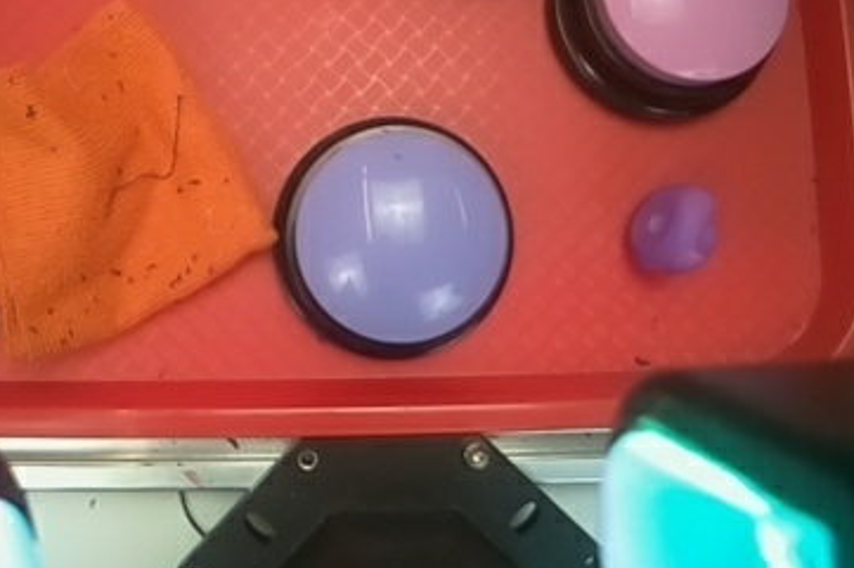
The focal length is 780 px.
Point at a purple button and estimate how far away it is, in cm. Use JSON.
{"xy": [393, 233], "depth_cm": 26.0}
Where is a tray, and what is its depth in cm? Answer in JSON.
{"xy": [320, 13], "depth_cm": 29.7}
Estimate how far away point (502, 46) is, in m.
0.30
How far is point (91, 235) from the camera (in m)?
0.26
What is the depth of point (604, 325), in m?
0.29
